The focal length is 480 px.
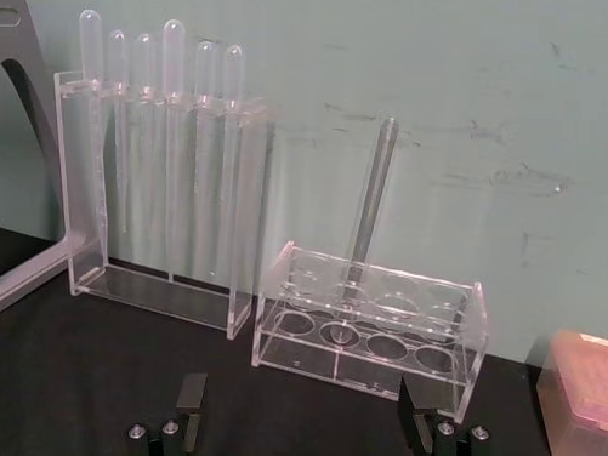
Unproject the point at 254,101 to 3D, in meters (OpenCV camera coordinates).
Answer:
(-0.037, -0.094, 0.354)

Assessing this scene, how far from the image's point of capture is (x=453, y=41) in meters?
0.333

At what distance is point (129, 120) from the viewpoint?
419 mm

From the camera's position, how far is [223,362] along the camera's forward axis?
13.92 inches

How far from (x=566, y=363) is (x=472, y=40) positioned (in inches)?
9.07

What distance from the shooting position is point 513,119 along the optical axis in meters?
0.341

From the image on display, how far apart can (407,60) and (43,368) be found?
0.335m

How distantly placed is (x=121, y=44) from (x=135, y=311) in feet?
0.694

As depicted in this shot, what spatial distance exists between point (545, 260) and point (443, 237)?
0.077 m

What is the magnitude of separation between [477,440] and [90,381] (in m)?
0.270

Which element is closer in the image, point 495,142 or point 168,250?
point 495,142

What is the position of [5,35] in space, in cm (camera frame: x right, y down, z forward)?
(-21.2, -13.7, 33.0)

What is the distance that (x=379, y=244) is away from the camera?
0.401m

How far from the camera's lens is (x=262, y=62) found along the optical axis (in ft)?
1.220

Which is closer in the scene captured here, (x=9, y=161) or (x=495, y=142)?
(x=495, y=142)

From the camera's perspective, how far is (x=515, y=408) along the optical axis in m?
0.355

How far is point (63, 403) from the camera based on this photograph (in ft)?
0.969

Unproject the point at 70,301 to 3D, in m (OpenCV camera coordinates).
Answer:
(-0.199, 0.063, 0.397)

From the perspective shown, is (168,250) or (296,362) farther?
(168,250)

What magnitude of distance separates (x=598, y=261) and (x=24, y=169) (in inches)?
20.61

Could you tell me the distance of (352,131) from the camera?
37.3 cm
